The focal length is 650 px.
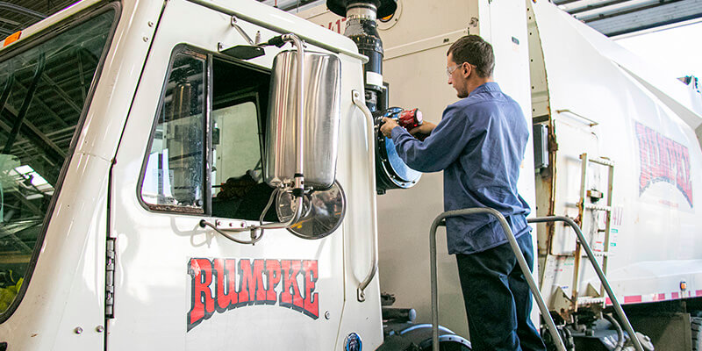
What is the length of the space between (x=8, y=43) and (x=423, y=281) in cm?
209

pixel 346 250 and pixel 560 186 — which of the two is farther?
pixel 560 186

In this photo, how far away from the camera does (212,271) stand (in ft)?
6.59

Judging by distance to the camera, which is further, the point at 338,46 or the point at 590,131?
the point at 590,131

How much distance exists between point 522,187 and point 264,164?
166 cm

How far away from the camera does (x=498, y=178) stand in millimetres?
2629

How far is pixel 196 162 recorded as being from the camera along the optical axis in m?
2.06

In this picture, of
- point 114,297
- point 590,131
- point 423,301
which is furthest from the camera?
point 590,131

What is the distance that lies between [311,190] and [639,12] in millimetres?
7388

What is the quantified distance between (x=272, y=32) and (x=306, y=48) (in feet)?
0.48

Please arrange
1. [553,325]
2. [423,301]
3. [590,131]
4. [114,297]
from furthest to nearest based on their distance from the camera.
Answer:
[590,131]
[423,301]
[553,325]
[114,297]

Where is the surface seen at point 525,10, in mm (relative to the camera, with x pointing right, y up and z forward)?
(1010, 954, 3787)

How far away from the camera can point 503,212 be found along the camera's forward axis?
2623mm

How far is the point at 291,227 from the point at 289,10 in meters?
6.39

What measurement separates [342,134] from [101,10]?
37.5 inches

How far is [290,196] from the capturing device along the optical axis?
2166 mm

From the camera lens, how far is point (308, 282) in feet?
7.47

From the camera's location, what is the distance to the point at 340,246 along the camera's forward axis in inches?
94.5

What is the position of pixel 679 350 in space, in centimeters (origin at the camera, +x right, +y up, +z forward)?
(247, -132, 492)

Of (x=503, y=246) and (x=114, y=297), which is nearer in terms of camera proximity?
(x=114, y=297)

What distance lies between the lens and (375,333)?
2.46m

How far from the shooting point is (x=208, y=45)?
2.13 metres

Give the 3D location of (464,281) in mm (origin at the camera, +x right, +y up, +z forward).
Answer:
(447, -416, 2568)
